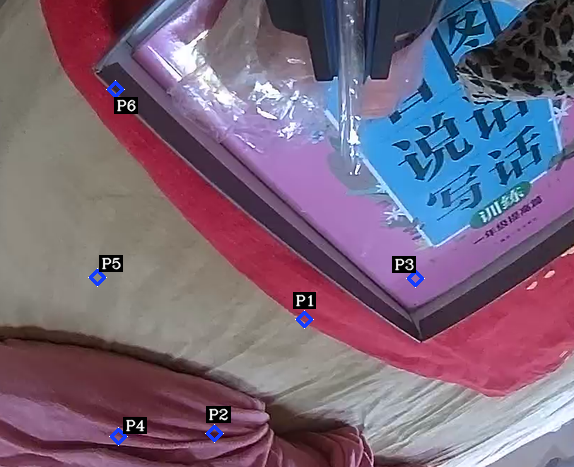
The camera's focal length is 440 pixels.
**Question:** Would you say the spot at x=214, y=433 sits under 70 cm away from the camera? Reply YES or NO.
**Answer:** YES

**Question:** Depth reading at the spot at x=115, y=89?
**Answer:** 14 cm

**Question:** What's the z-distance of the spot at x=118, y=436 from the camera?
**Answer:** 29 cm

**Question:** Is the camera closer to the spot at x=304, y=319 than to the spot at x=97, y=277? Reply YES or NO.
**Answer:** NO

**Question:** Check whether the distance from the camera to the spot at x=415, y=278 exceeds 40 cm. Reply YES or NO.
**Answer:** NO

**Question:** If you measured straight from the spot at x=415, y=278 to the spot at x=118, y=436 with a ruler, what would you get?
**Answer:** 26 cm

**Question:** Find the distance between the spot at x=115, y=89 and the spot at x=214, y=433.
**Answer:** 30 cm

